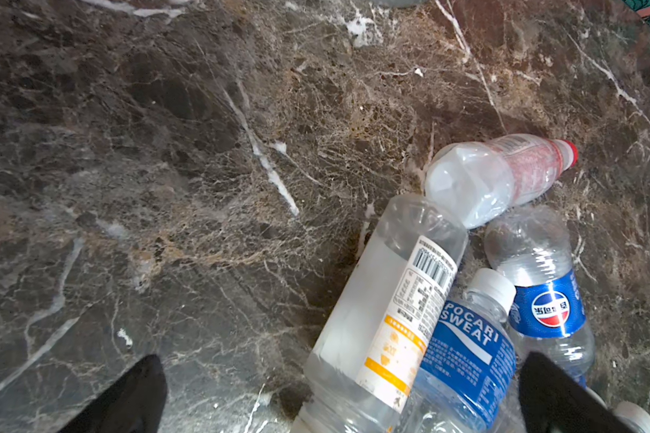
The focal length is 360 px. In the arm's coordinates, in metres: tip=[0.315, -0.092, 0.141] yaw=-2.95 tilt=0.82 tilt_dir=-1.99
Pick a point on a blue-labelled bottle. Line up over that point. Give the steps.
Blue-labelled bottle: at (526, 236)
Going straight down, the gripper lands at: (214, 302)
Error right in the image ~ 0.219 m
Error up in the image ~ 0.033 m
Image right, in the arm's axes = (cos(yaw), sin(yaw)) = (cos(-2.95), sin(-2.95)) = (-0.982, -0.190)
Image up, in the arm's axes = (-sin(yaw), cos(yaw)) = (0.190, -0.982)
Move = error right * image right + error up * image up = 0.219 * (-0.982, -0.190) + 0.033 * (0.190, -0.982) = (-0.209, -0.074) m
New position = tip + move = (0.315, -0.092) + (-0.209, -0.074) = (0.106, -0.166) m
Distance to move = sqrt((-0.209)**2 + (-0.074)**2) = 0.222 m
Already lined up (within 0.02 m)? 0.222 >= 0.02, so no
